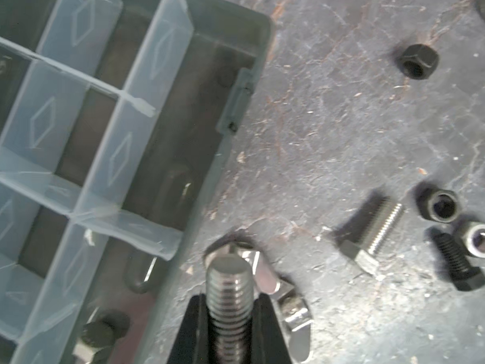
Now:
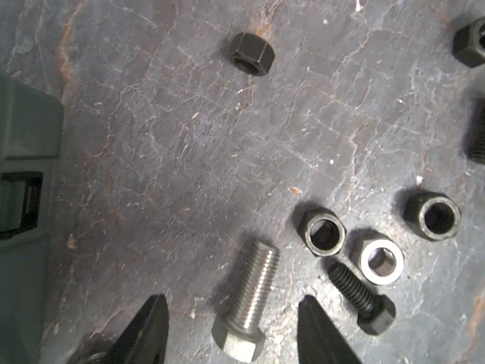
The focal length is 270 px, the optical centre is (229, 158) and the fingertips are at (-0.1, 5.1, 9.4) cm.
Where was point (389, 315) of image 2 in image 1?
[483, 278]
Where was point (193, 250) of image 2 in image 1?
[331, 191]
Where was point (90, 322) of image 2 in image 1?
[239, 219]
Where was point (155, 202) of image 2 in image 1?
[311, 147]
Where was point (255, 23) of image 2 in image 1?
[420, 41]
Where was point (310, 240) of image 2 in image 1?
[431, 207]
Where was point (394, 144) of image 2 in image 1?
out of view
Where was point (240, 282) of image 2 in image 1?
[365, 223]
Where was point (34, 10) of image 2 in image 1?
out of view
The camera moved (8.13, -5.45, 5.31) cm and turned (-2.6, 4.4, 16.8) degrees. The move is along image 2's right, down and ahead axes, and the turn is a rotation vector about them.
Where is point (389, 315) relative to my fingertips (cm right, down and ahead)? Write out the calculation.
Match in image 1: (483, 278)
Lens distortion: small
With the camera's turn undone = (483, 278) rotated by (2.6, -4.4, -16.8) degrees = (464, 187)
Shift in y = 187 - 315 = -128 px
Pixels from centre = 187 - 158 = 29 px
Depth = (focal length * move down - pixels from centre * move ahead) / shift = (270 * (-5.45) - 29 * 5.31) / (-128) = (-1471.5 - 153.99) / (-128) = -1625.49 / (-128) = 12.7 cm
Right of the camera: about 7.5 cm
Down from the camera: about 6.9 cm
Offset = (right, down, depth) - fingertips = (7.5, 6.9, 12.7) - (-0.1, 5.1, 9.4) = (7.6, 1.8, 3.3) cm
Between the fingers? no
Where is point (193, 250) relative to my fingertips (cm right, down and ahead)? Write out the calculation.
Match in image 1: (331, 191)
Lens distortion: small
With the camera's turn undone = (331, 191) rotated by (2.6, -4.4, -16.8) degrees = (311, 151)
Shift in x = 311 - 193 = 118 px
Pixels from centre = 311 - 229 = 82 px
Depth = (focal length * move right - pixels from centre * move ahead) / shift = (270 * 8.13 - 82 * 5.31) / 118 = (2195.1 - 435.42) / 118 = 1759.68 / 118 = 14.9 cm
Right of the camera: about -2.0 cm
Down from the camera: about 4.7 cm
Offset = (right, down, depth) - fingertips = (-2.0, 4.7, 14.9) - (-0.1, 5.1, 9.4) = (-1.9, -0.4, 5.5) cm
Between the fingers? no
